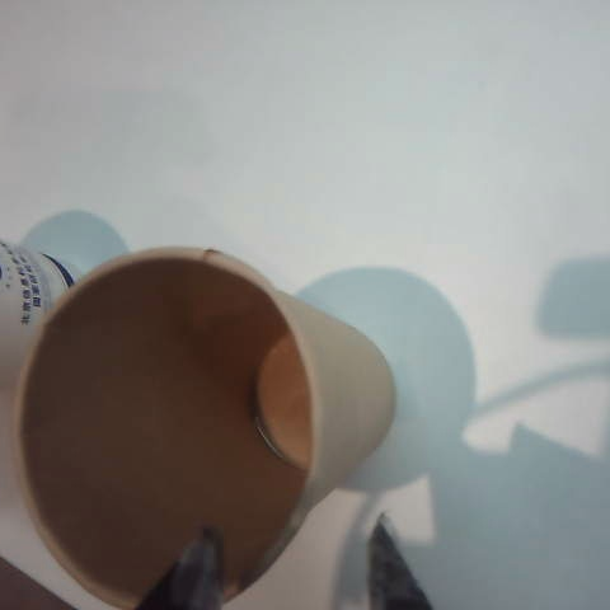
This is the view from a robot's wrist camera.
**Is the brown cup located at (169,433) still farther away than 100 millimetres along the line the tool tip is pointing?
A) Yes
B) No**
B) No

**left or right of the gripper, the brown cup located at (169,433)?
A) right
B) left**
B) left

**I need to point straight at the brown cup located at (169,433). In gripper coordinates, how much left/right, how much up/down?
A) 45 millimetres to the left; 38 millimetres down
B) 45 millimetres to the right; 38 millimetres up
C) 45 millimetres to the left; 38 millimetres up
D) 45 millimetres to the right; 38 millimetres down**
A) 45 millimetres to the left; 38 millimetres down

